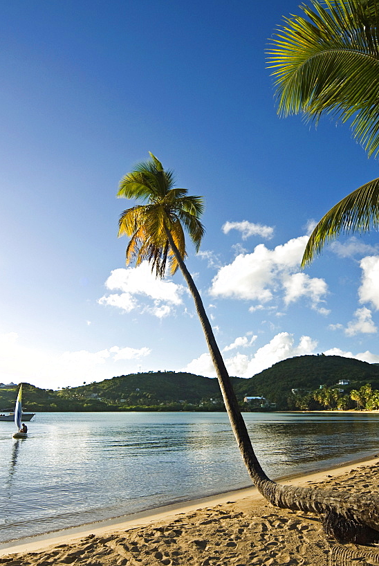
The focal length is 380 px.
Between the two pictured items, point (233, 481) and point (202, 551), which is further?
point (233, 481)

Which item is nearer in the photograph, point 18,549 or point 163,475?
point 18,549

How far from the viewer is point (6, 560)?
5.43 metres

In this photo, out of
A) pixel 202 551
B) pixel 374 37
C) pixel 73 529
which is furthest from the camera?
pixel 73 529

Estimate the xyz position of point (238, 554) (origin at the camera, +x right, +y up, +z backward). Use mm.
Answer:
(713, -3907, -5345)

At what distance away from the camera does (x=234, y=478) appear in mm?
14800

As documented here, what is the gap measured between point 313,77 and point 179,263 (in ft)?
19.6

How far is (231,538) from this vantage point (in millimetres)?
6080

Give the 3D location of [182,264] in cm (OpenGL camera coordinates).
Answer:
(-19, 48, -1015)

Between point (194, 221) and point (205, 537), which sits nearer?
point (205, 537)

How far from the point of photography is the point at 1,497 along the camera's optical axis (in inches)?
508

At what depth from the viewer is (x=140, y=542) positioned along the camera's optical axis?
6.04m

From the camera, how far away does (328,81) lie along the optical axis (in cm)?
477

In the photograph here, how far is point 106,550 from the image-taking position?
18.8ft

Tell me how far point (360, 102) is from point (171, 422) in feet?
240

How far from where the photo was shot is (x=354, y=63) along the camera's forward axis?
14.7 ft

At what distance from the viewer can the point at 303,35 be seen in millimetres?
4590

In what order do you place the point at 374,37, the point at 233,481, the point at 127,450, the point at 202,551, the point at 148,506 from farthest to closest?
the point at 127,450
the point at 233,481
the point at 148,506
the point at 202,551
the point at 374,37

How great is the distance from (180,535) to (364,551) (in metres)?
2.92

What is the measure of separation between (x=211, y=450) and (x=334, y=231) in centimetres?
2360

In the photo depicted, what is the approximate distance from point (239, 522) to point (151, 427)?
52005 millimetres

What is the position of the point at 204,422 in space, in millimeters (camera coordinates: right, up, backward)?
(2888, -26867, -72478)

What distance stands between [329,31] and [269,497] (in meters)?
8.12
